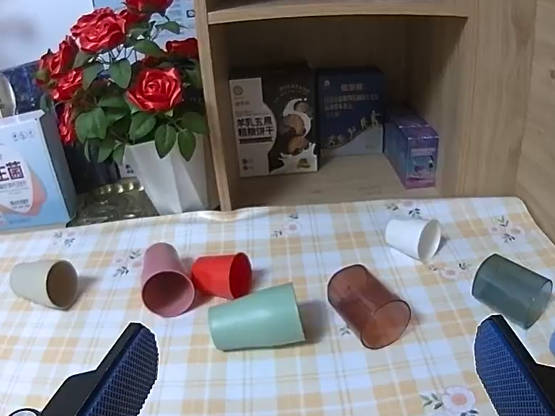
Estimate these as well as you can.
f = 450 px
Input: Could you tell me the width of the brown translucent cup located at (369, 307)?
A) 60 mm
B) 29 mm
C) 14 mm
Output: A
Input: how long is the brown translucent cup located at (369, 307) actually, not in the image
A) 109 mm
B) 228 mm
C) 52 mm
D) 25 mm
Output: A
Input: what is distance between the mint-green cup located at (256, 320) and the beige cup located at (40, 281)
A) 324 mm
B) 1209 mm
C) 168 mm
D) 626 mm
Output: A
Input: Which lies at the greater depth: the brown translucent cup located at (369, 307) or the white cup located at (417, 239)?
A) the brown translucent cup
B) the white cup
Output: B
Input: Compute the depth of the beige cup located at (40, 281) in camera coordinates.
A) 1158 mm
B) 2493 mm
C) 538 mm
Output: C
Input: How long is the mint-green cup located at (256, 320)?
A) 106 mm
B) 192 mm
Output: A
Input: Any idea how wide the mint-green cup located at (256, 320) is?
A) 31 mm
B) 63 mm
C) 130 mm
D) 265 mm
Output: B
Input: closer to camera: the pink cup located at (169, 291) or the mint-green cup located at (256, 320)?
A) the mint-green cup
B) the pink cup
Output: A
